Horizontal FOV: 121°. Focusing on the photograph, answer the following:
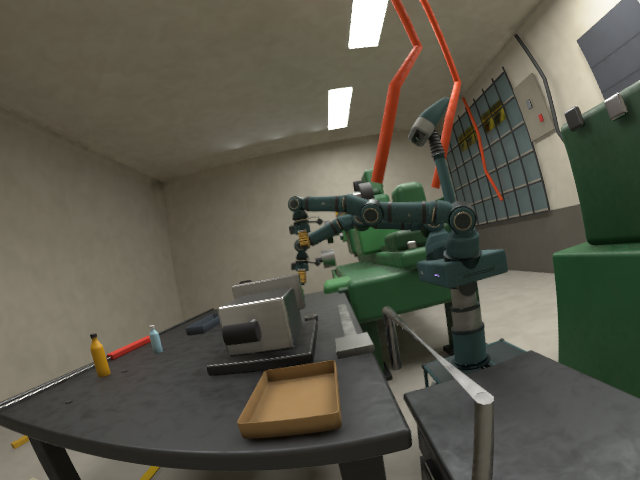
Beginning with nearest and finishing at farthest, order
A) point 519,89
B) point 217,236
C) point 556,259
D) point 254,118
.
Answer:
1. point 556,259
2. point 519,89
3. point 254,118
4. point 217,236

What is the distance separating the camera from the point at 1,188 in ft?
8.43

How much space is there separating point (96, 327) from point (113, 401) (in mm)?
5110

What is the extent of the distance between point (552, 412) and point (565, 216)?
15.442 feet

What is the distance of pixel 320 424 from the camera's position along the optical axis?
491mm

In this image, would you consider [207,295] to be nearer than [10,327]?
No

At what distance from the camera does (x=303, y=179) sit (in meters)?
8.00

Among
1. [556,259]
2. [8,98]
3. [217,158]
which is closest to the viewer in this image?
[556,259]

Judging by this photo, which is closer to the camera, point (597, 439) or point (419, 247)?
point (597, 439)

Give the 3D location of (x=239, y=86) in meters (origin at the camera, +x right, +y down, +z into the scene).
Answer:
(-1.340, -2.555, 4.506)

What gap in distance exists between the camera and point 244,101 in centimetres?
503.4

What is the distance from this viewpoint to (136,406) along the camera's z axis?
2.174 feet

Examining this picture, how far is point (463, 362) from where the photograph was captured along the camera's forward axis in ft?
4.00

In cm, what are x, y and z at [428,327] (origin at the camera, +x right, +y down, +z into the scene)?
(135.1, 109.0, 352.1)

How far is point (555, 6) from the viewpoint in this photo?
2.44 metres

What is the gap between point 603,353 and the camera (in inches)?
44.25

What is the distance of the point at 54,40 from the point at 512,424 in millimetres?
4768

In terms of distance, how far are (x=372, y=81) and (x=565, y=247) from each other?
4518mm

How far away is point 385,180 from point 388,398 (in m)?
7.80

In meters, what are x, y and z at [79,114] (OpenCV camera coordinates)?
(-3.988, -2.081, 3.633)

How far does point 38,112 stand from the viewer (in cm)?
303.7

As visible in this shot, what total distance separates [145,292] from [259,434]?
7.08 m

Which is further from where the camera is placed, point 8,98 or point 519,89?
point 519,89
